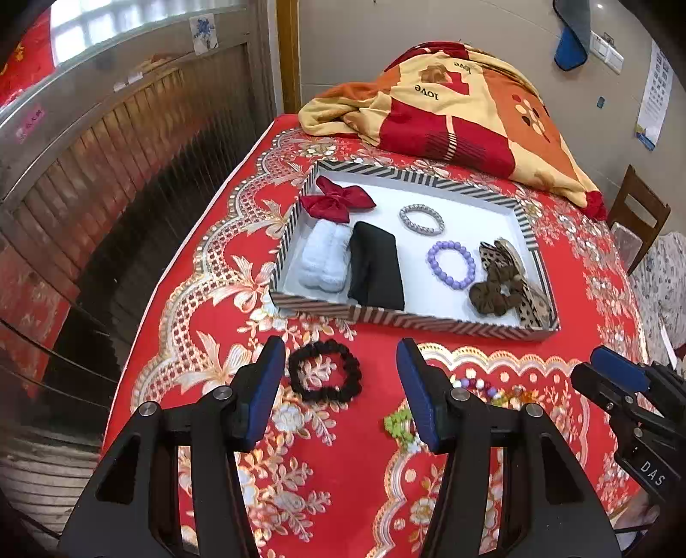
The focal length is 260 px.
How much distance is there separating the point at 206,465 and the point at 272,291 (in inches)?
7.65

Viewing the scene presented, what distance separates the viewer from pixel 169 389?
21.6cm

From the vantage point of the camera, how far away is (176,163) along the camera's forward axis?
376mm

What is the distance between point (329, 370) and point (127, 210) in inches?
14.45

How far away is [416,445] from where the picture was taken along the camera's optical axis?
200mm

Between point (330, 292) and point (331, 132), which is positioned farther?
point (331, 132)

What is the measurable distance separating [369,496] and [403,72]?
0.797m

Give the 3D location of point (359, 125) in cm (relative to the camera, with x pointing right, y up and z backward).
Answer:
(3.9, 29.2, -43.8)

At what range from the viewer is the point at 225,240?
0.319 meters

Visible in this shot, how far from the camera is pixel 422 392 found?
3.23 inches

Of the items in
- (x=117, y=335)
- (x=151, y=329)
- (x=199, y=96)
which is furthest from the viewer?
(x=199, y=96)

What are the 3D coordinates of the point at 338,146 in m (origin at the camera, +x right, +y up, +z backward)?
(-0.002, 0.247, -0.444)

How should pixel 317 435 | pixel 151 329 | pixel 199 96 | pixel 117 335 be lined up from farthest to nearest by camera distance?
pixel 199 96, pixel 117 335, pixel 151 329, pixel 317 435

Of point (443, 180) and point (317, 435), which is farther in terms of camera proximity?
point (443, 180)

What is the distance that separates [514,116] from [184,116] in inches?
27.90

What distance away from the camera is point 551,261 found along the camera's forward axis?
1.070ft

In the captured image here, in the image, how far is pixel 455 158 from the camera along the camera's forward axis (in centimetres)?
41.6

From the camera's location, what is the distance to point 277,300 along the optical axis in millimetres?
250

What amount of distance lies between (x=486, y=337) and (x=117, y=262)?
505 millimetres

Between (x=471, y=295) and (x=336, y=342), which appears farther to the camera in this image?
(x=471, y=295)

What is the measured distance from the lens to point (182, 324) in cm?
25.5

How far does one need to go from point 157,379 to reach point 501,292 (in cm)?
40.7

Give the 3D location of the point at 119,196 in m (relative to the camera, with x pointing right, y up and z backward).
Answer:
(-0.318, 0.123, -0.270)
